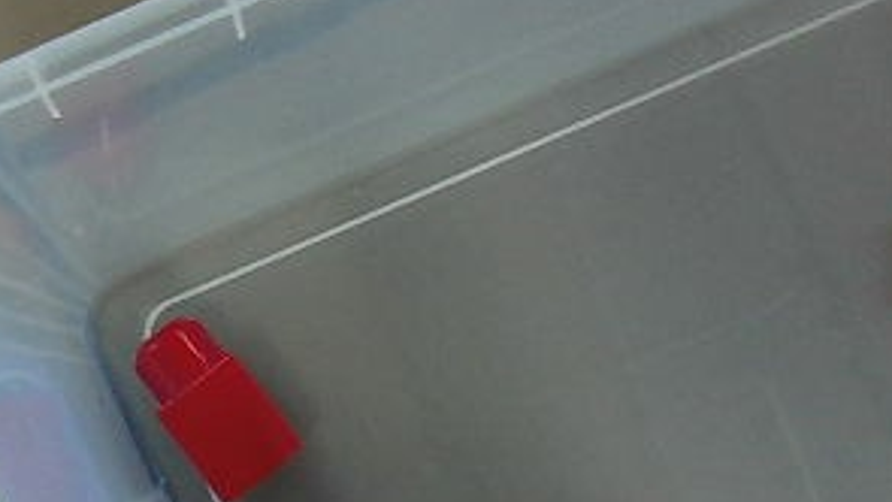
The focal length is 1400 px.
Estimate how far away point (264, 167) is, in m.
0.42
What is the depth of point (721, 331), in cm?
47.0
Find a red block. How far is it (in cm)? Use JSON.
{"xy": [222, 418], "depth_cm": 43.6}
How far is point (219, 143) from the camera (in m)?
0.37
